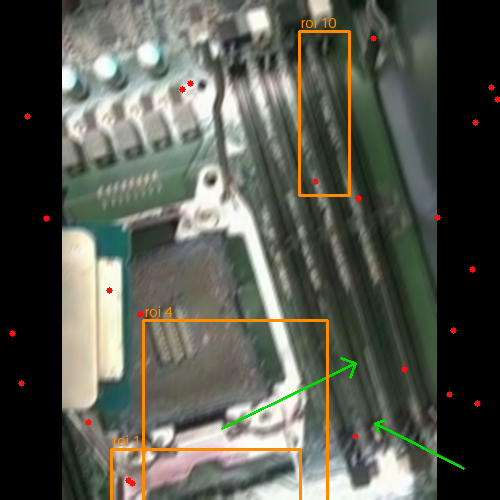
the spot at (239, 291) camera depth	222 mm
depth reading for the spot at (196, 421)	218 mm
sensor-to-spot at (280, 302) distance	222 mm
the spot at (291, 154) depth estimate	223 mm
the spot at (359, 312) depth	221 mm
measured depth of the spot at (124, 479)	218 mm
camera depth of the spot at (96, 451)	221 mm
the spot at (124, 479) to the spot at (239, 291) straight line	76 mm
